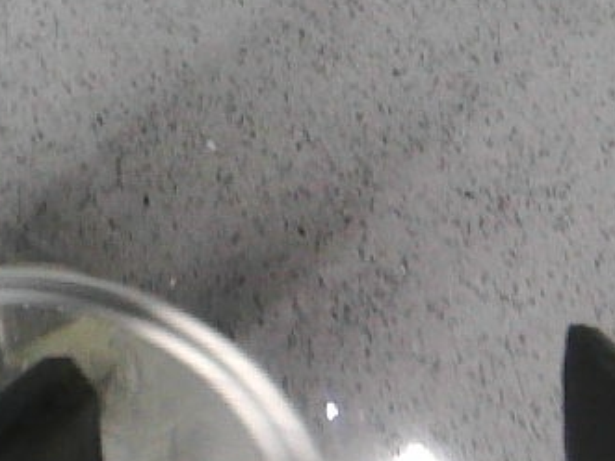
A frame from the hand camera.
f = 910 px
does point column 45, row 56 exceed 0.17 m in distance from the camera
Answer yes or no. yes
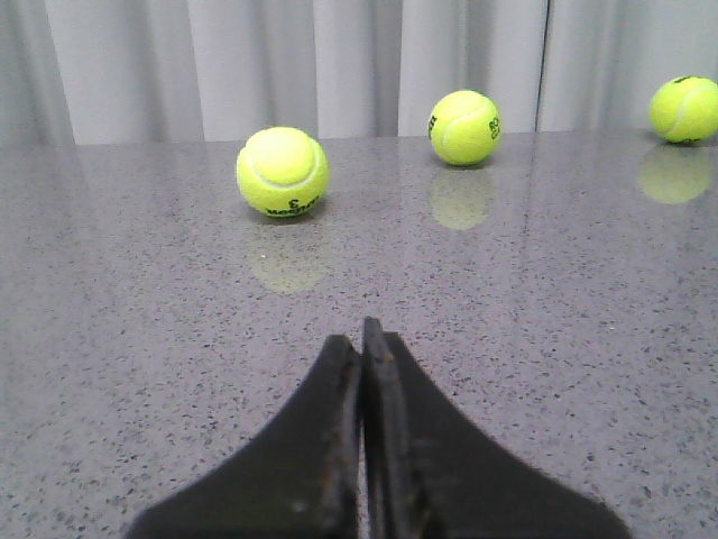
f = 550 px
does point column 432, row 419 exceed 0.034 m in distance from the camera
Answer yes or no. yes
